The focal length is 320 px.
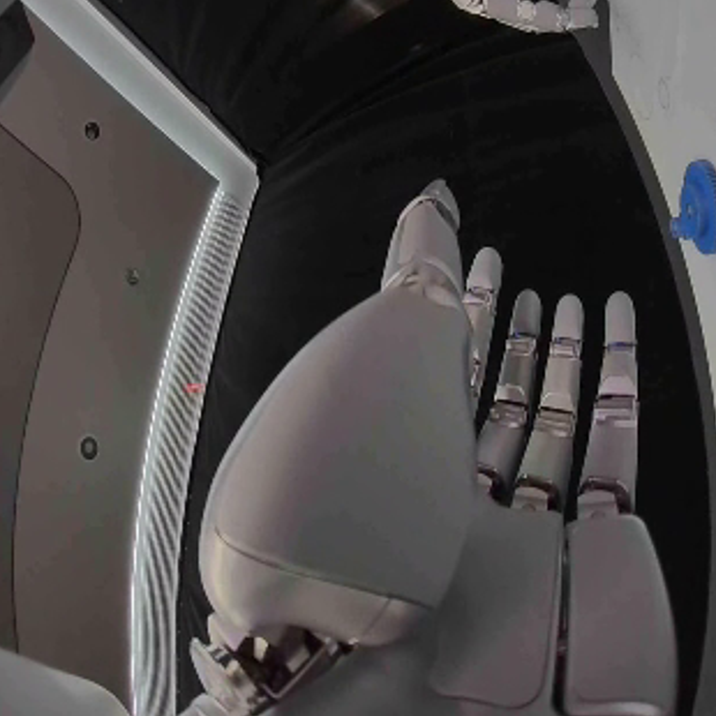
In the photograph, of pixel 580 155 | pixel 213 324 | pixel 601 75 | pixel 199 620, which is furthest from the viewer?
pixel 213 324

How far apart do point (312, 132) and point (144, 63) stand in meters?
0.920

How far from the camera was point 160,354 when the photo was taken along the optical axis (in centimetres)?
141.4

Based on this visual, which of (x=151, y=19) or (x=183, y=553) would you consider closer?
(x=151, y=19)

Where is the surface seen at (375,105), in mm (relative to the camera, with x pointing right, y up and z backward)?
(57, 850, -1145)

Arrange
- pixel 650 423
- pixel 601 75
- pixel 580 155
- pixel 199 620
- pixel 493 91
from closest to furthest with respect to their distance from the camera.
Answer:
pixel 601 75 < pixel 650 423 < pixel 580 155 < pixel 493 91 < pixel 199 620

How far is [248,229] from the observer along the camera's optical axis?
1.649 m

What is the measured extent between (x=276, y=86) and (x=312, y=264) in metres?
0.757

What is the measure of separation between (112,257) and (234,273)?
64.0cm

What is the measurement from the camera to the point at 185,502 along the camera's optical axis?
4.821ft

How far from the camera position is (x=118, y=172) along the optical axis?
43.58 inches

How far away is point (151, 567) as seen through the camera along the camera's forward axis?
1.308m

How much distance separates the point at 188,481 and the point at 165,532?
245 mm

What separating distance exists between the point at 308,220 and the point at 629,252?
1141mm

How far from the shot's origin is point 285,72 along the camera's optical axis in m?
1.151

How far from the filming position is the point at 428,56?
96.3 cm

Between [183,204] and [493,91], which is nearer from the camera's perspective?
[493,91]

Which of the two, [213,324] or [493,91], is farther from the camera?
[213,324]

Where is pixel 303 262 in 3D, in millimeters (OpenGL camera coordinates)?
(-218, 299, -1209)

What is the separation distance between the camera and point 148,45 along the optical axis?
1.010m

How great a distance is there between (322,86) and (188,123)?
2.423 feet

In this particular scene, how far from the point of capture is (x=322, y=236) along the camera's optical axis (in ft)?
3.836

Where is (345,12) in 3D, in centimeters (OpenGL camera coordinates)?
(-7.6, 99.9, -86.3)
